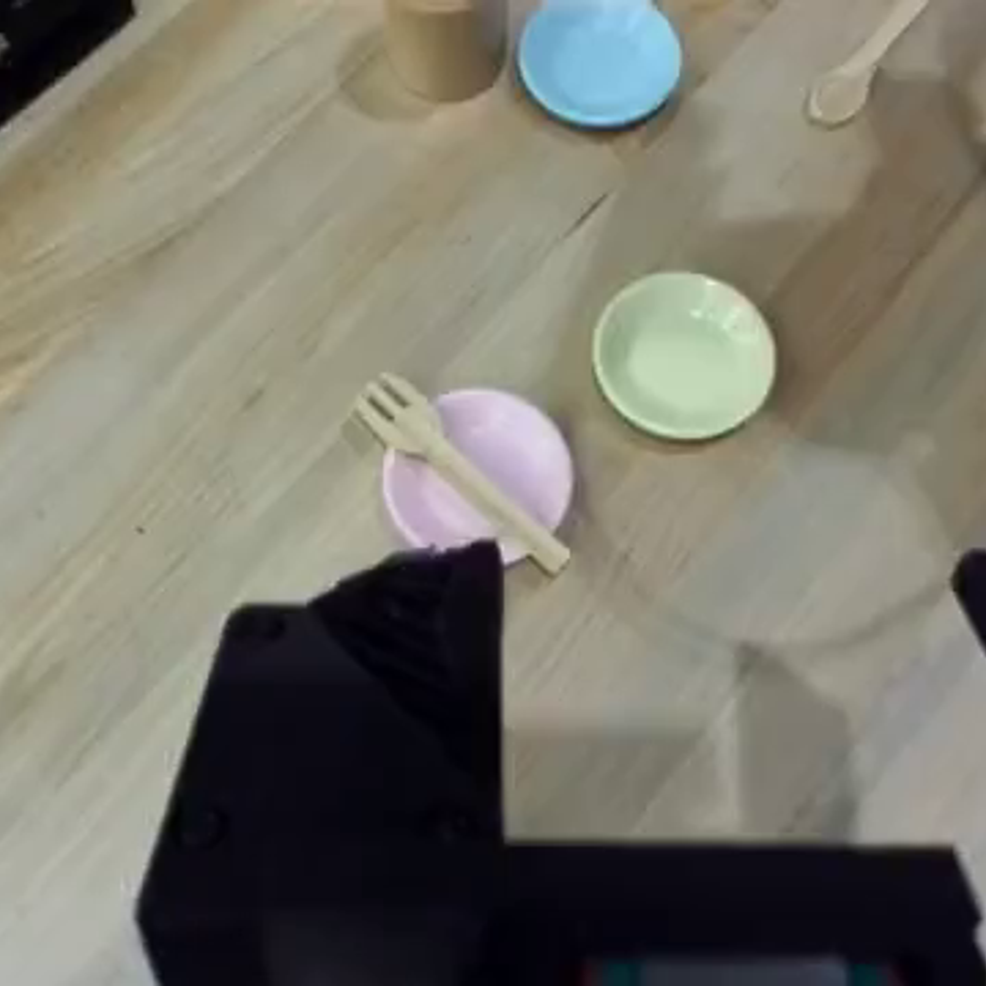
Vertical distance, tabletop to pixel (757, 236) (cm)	0.0
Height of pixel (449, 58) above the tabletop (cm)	2.5
